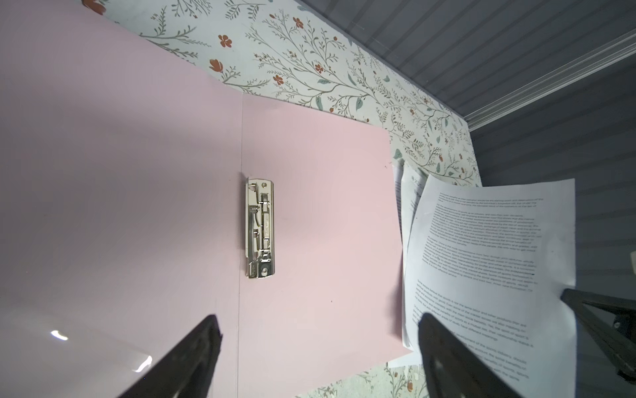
Operator: If a caption for this image read 'the silver metal clip is on the left, the pink folder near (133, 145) is on the right', would the caption contain an error?
Options: yes | no
Robot: yes
Operator: A vertical line sweeps across the photo from right to left. Which does it reach last, the pink folder or the silver metal clip?
Options: the silver metal clip | the pink folder
Robot: the pink folder
